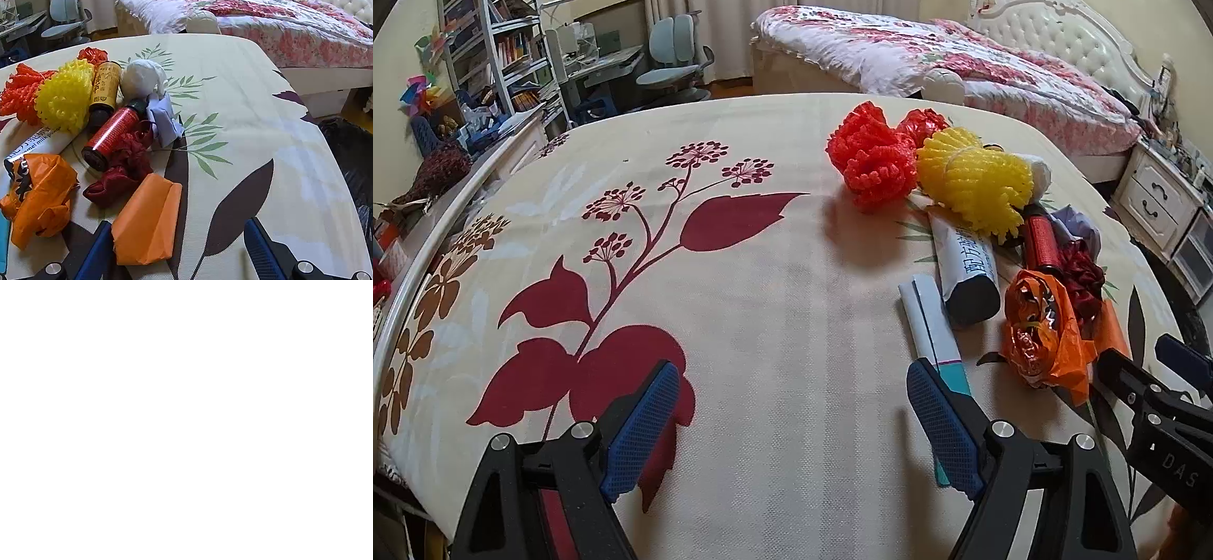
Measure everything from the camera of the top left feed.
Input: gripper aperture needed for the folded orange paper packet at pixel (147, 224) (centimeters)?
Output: Maybe 3.3cm.
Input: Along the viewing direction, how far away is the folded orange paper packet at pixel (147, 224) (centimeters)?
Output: About 11.4cm from the camera.
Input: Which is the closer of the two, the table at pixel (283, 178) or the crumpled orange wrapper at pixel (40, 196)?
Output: That would be the crumpled orange wrapper.
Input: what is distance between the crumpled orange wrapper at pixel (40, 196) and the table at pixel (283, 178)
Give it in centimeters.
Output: Around 17.0cm.
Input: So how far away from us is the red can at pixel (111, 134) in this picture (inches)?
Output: About 6.1in.
